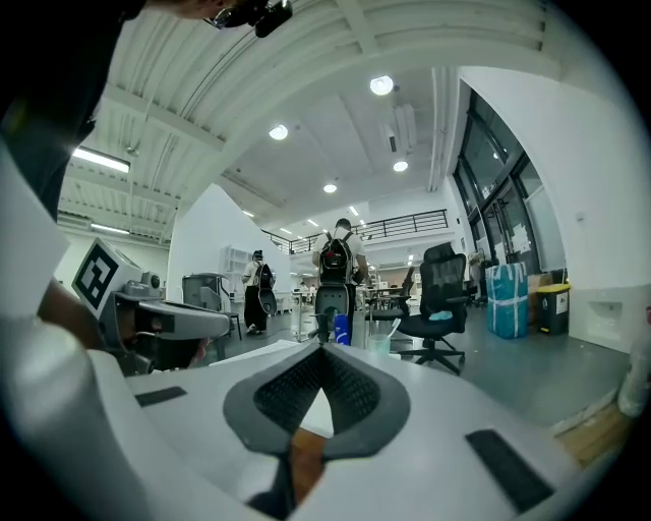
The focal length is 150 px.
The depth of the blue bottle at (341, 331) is 54 centimeters.
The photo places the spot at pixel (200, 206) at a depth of 284 centimeters.
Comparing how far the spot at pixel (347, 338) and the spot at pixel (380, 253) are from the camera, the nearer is the spot at pixel (347, 338).
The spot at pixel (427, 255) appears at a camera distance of 143 centimeters.
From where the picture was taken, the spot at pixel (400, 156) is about 431 centimeters away.
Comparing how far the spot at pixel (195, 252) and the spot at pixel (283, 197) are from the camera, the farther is the spot at pixel (283, 197).
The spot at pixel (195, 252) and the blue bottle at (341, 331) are 351 centimeters apart.
